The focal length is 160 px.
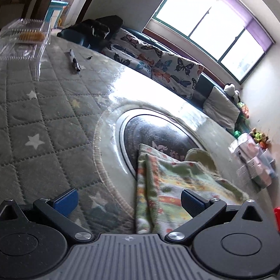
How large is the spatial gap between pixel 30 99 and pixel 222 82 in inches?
107.81

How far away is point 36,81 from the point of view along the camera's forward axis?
0.232 m

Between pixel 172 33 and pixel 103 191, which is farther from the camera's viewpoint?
pixel 172 33

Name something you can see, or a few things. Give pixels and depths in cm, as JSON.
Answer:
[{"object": "cloth", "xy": [171, 190], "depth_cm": 21.4}]

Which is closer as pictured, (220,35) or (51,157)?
(51,157)

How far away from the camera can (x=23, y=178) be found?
0.128 meters

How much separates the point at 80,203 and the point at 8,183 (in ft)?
0.265

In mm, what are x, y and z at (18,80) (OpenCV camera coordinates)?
(-212, -111, 209)

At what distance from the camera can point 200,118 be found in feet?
1.797

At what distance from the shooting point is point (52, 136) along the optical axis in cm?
18.3

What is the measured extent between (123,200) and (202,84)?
209.2 cm

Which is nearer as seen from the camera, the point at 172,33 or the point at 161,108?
the point at 161,108

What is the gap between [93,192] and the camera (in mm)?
165

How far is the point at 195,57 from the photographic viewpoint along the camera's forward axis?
2.329m

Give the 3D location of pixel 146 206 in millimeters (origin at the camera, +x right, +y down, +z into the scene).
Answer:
(8, 80, 183)

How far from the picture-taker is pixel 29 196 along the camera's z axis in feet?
0.397

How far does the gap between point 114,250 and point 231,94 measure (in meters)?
2.500

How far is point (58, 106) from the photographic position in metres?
0.224
